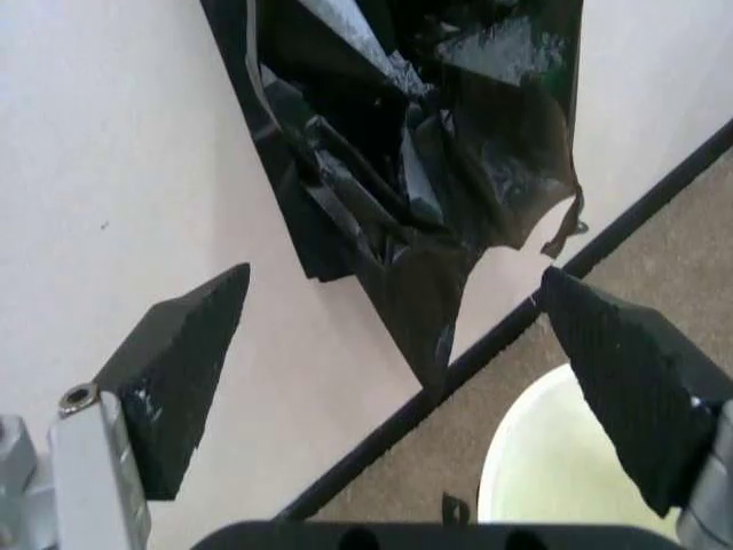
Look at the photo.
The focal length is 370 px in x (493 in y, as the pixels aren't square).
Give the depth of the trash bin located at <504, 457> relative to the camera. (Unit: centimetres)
35.1 cm
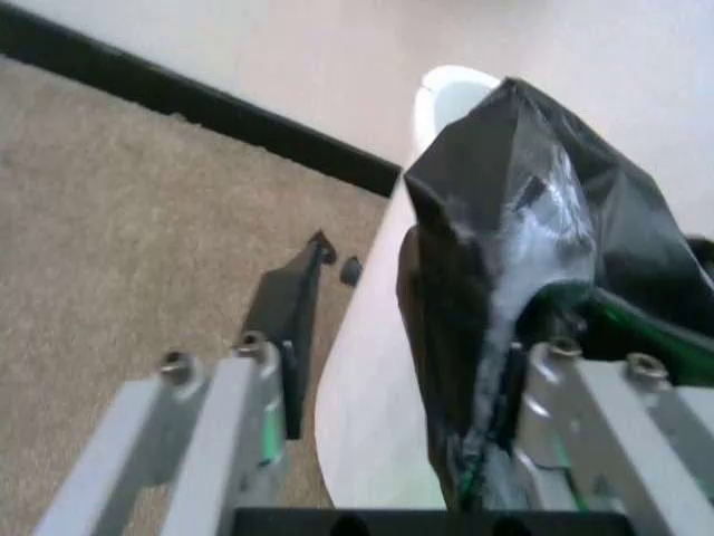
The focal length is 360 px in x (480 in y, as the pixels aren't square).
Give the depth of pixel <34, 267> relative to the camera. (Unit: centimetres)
33.3 cm
